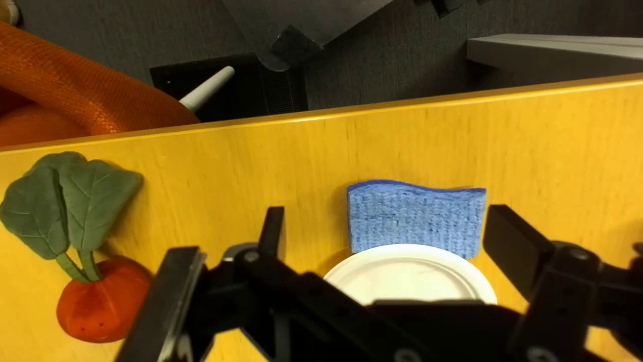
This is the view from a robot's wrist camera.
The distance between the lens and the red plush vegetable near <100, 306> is 34.3 centimetres.
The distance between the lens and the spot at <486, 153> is 30.3 centimetres.
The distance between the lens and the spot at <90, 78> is 43.3 centimetres.
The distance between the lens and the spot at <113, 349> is 43.9 centimetres.
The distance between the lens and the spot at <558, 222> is 31.9 centimetres.
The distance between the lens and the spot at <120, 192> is 33.6 centimetres.
